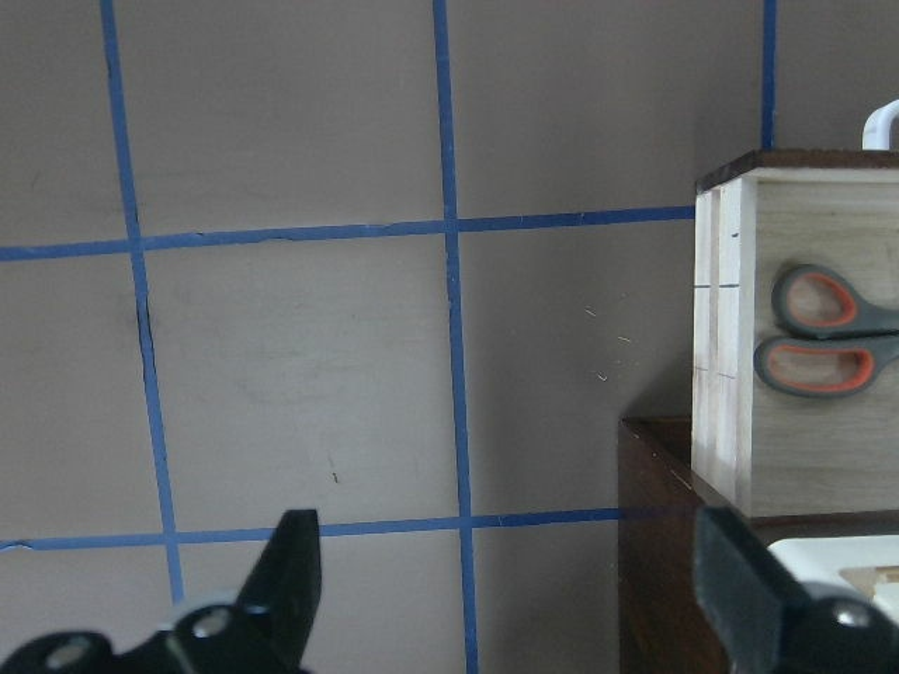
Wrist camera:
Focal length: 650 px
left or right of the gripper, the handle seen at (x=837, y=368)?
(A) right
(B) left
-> A
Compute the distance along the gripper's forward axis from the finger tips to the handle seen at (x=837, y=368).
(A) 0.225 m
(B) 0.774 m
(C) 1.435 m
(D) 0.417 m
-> A
